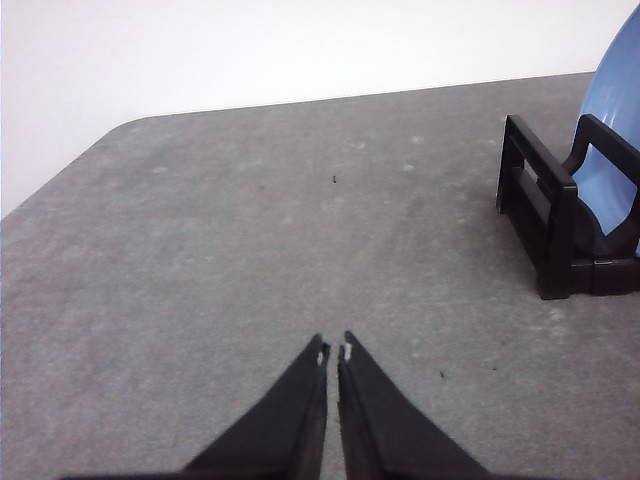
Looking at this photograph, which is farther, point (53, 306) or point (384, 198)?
point (384, 198)

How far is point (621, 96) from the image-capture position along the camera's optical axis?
35.5cm

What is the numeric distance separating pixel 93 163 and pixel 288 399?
1.943 ft

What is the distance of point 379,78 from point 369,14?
3.42 inches

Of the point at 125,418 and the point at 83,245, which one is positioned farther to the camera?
the point at 83,245

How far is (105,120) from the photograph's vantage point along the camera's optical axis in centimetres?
72.5

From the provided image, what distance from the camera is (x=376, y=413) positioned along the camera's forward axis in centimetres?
8.3

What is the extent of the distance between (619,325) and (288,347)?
19.4cm

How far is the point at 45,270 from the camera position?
0.381 m

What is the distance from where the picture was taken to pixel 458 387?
0.792 ft

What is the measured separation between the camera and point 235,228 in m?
0.405

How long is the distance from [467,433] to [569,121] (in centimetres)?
42.6

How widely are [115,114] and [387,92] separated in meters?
0.427

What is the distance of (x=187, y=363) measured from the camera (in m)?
0.277

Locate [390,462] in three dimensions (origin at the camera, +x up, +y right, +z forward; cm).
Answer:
(-3.4, 0.9, 6.9)

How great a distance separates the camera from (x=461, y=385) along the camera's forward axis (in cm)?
24.2

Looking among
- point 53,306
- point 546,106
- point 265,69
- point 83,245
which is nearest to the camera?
point 53,306

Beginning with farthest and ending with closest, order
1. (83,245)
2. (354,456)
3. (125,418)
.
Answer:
(83,245), (125,418), (354,456)

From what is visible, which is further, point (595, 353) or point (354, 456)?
point (595, 353)

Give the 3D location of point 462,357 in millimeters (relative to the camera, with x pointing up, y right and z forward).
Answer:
(-67, 73, 258)

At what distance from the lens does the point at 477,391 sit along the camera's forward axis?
0.238 m

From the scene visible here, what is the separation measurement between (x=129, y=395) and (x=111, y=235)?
0.665ft

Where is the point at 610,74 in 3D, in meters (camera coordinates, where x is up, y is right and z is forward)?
(0.131, 0.220, 0.361)
